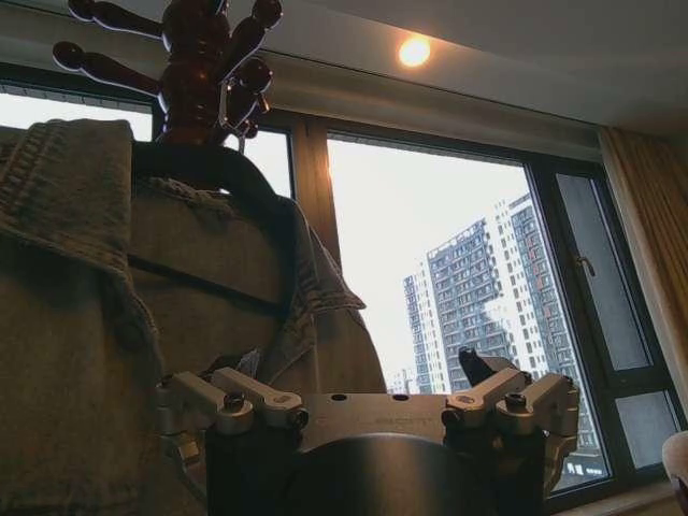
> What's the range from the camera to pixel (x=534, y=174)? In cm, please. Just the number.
248
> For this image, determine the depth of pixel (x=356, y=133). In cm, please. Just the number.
204
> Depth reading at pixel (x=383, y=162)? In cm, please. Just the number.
212
